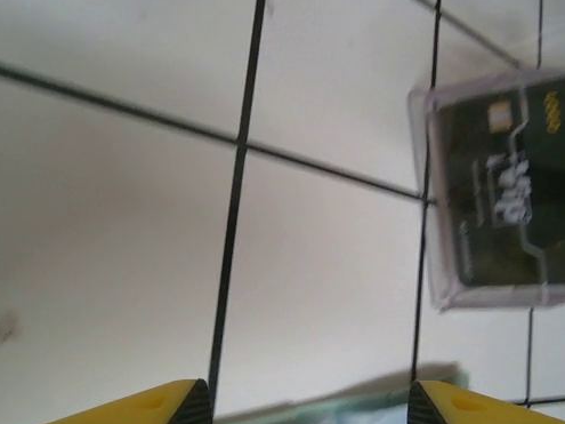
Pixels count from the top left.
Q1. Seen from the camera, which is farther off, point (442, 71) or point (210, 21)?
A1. Point (442, 71)

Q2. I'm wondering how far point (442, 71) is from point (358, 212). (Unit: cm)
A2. 9.6 cm

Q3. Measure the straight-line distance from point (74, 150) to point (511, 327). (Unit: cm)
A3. 23.6 cm

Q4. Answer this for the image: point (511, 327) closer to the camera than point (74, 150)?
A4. No

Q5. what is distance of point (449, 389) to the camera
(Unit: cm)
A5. 8.1 cm

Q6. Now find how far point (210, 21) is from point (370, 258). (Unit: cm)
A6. 11.2 cm

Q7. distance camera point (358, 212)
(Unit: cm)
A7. 19.2 cm

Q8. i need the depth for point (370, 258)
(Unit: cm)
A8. 19.4 cm

